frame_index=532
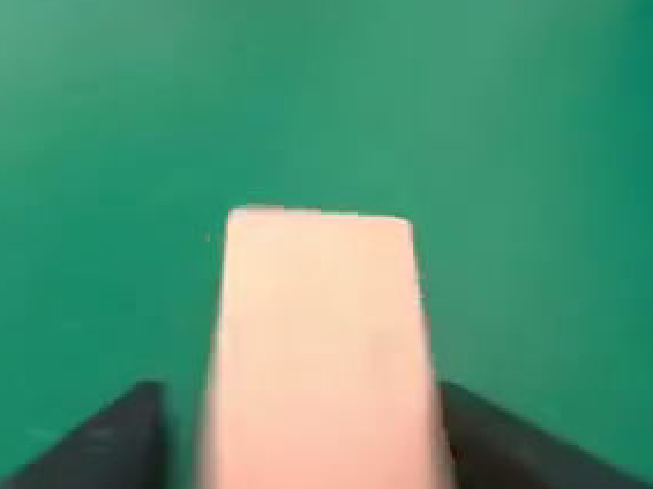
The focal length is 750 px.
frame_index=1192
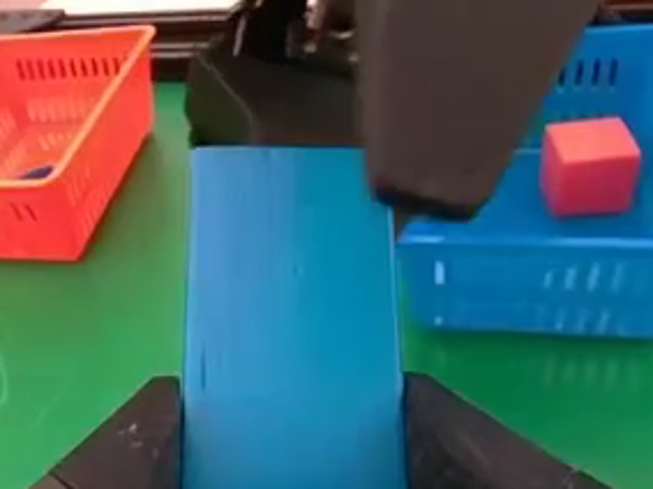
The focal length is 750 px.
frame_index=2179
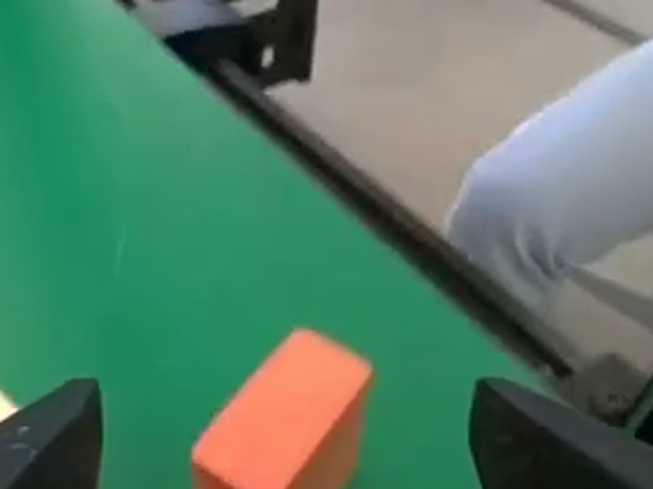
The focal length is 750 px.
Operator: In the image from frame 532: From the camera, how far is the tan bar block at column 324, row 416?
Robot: around 9.3 cm
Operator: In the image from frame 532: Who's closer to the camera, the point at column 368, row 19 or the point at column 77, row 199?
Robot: the point at column 77, row 199
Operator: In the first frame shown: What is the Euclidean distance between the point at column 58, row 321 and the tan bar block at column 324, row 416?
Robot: around 4.7 cm
